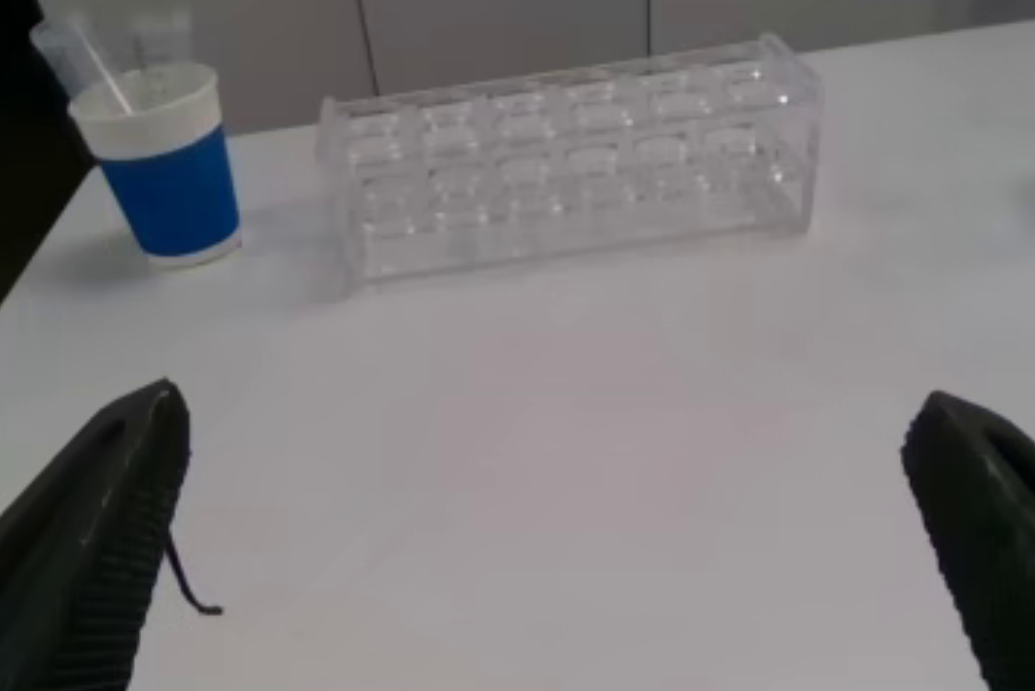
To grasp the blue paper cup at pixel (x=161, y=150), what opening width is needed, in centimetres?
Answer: About 6 cm.
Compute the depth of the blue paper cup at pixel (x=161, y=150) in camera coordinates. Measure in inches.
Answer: About 19 in from the camera.
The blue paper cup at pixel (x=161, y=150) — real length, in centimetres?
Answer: 10 cm end to end.
